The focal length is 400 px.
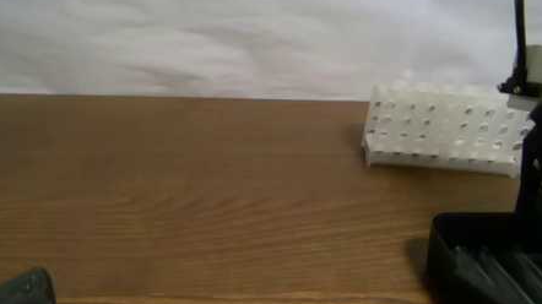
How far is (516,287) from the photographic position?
335 millimetres

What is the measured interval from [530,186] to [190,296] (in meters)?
0.281

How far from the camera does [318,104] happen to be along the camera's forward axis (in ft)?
2.098

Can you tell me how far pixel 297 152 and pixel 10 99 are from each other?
1.451 feet

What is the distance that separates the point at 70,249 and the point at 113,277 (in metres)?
0.054

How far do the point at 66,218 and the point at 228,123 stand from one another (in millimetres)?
259

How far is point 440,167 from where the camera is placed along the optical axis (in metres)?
0.500

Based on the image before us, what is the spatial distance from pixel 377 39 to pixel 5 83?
58.0cm

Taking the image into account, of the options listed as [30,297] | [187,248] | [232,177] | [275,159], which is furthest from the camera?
[275,159]

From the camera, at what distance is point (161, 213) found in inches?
15.06

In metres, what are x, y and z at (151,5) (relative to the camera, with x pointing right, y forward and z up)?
(-0.171, 0.553, 0.209)

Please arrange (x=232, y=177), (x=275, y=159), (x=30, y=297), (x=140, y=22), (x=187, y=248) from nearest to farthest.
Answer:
1. (x=30, y=297)
2. (x=187, y=248)
3. (x=232, y=177)
4. (x=275, y=159)
5. (x=140, y=22)

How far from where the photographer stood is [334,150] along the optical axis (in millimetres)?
515

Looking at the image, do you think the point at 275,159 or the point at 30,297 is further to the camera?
the point at 275,159

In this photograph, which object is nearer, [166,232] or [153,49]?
[166,232]

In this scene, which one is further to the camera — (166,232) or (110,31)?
(110,31)

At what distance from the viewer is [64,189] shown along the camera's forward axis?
40.3 cm

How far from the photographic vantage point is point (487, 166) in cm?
49.9

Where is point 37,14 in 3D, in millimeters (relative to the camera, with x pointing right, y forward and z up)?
(-336, 544, 199)

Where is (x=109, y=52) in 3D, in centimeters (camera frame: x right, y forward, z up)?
(-24.3, 58.1, 15.1)

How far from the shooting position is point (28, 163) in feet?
1.438

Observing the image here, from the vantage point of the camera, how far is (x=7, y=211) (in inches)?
14.42

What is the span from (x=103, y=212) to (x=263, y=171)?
179 mm
